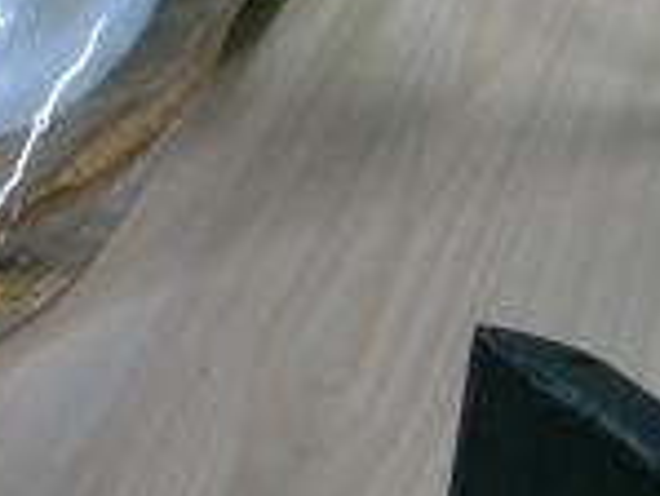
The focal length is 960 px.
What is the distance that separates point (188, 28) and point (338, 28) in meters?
0.074

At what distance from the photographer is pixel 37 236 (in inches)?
7.24

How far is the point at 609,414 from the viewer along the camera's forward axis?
0.087 meters

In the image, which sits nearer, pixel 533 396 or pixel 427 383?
pixel 533 396

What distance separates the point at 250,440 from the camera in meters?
0.176

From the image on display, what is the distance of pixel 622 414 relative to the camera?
87mm

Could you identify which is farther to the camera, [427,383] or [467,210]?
[467,210]

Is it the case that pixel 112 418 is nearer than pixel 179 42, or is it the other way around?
pixel 112 418

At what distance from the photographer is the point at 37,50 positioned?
0.189 meters

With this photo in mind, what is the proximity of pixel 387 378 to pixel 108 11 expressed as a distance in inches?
3.62

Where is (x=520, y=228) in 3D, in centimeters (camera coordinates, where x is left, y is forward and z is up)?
(-4.0, 22.8, 0.4)

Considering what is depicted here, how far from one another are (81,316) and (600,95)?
146 mm

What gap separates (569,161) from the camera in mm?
246

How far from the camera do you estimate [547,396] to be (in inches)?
3.67

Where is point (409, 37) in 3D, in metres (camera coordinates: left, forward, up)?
(-0.019, 0.269, 0.055)

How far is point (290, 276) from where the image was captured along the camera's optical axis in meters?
0.205

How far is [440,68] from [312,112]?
39 millimetres

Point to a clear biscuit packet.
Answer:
[15,2]
